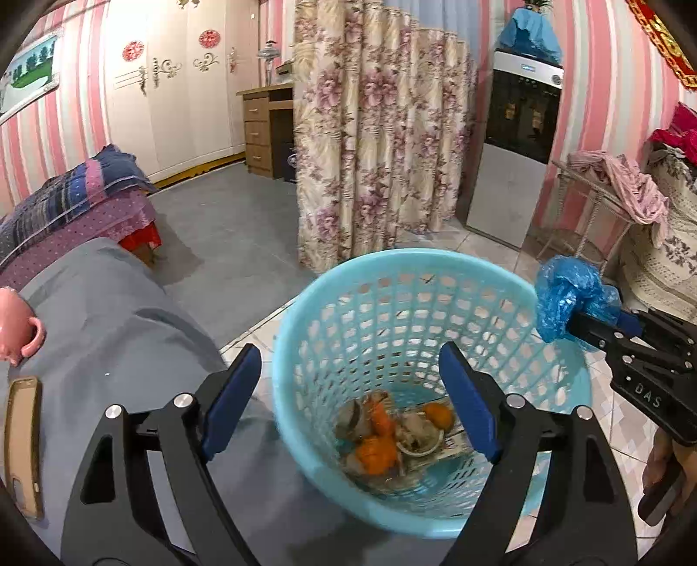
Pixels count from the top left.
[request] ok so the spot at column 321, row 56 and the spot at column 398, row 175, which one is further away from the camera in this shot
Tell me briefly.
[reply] My answer is the spot at column 398, row 175.
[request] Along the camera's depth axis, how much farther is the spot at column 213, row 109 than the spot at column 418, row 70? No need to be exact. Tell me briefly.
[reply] Looks like 121 cm.
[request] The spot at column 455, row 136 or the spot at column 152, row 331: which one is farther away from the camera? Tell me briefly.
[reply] That's the spot at column 455, row 136.
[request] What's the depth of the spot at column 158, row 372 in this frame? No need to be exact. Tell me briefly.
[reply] Maybe 16 cm.
